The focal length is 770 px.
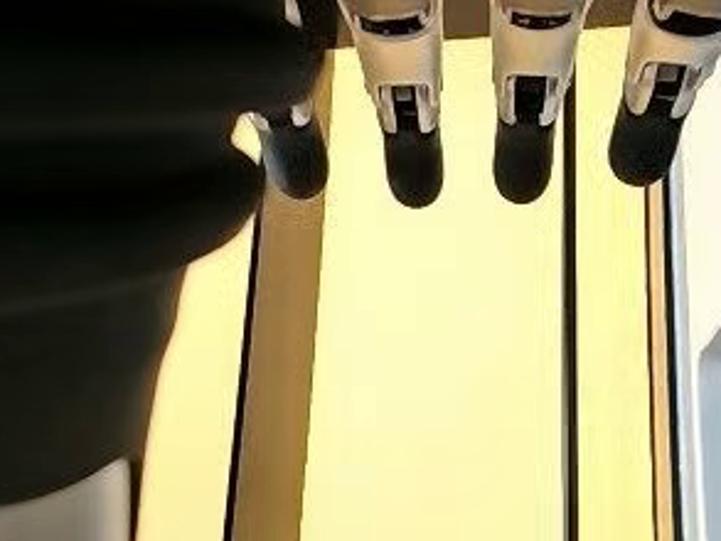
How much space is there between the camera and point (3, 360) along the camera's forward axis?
0.059 meters

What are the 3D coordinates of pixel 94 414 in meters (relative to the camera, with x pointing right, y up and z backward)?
(-0.022, -0.012, -0.065)

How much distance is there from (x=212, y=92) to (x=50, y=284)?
0.019m

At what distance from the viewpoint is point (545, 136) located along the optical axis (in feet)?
0.548

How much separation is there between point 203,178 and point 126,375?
0.057ft

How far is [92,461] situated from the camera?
0.217ft

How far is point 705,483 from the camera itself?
15.25 inches

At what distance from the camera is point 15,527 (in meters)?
0.064

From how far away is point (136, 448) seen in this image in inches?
2.81

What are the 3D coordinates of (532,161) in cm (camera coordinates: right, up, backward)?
(3.7, 2.3, -17.1)

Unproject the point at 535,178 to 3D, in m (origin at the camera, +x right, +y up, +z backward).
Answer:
(0.039, 0.020, -0.175)

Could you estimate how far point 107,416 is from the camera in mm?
66

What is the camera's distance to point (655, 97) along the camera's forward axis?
0.137m

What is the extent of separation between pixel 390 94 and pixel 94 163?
0.342ft

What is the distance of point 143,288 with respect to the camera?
2.50 inches
